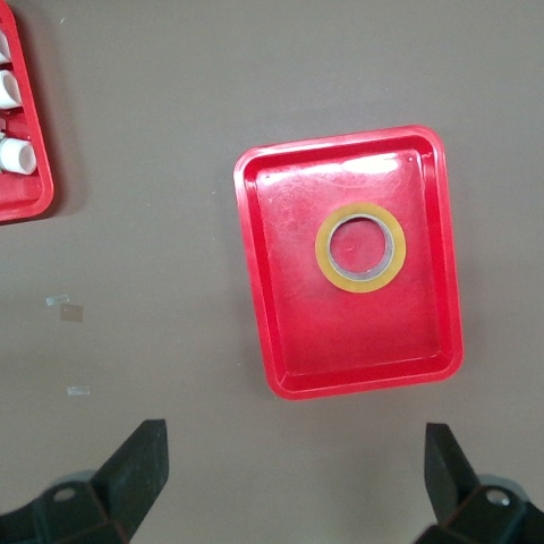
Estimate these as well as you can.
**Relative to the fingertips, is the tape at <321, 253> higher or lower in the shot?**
higher

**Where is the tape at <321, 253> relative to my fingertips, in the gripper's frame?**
right 0.2 in, up 1.6 in, forward 15.5 in

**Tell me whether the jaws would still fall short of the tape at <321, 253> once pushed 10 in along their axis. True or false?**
true

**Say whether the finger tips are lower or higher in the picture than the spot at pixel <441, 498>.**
higher

